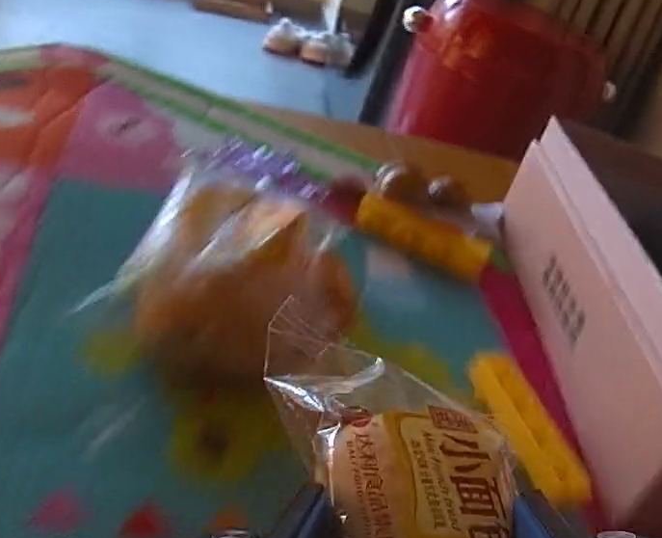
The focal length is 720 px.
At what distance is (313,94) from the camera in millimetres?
2012

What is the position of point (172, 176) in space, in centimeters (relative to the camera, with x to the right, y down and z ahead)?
(-7.2, -4.2, 32.3)

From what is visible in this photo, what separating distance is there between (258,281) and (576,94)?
2.559ft

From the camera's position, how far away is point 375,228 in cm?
33.8

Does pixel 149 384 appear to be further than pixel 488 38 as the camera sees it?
No

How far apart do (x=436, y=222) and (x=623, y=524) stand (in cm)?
17.1

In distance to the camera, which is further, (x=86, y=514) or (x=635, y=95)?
(x=635, y=95)

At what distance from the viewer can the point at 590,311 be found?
10.47 inches

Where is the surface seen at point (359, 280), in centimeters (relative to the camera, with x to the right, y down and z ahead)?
(1.2, 0.5, 30.2)

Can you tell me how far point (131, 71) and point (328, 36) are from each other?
1.92m

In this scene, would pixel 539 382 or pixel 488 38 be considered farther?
pixel 488 38

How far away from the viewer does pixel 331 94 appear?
6.331 ft

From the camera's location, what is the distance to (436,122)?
3.053 feet

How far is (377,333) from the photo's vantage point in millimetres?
276

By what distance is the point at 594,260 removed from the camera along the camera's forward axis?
27.2 cm

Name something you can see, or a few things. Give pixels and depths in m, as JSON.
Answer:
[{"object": "open cardboard box", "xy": [620, 360], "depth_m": 0.240}, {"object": "red bin", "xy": [494, 70], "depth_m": 0.869}]

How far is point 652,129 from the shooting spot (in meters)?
1.01

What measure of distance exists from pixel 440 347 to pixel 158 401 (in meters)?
0.12
